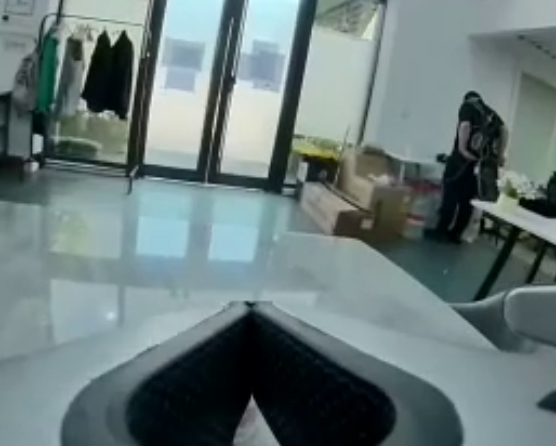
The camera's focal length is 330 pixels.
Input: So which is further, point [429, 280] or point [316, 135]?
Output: point [316, 135]
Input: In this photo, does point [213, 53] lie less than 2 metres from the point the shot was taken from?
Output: Nope.
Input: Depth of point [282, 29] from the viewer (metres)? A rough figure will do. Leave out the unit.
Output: 3.0
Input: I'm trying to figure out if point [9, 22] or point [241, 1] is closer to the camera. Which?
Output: point [9, 22]
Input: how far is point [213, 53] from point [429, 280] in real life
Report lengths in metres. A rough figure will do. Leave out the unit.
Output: 2.8
